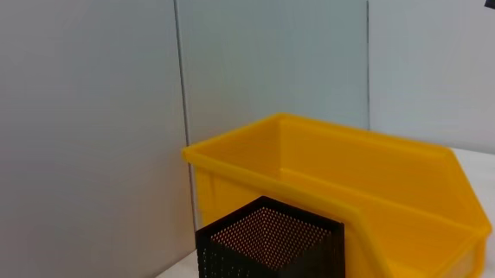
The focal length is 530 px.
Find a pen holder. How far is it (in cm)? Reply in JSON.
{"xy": [271, 240], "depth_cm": 40.1}
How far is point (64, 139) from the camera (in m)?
0.410
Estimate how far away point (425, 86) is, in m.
0.766
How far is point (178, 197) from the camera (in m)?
0.515
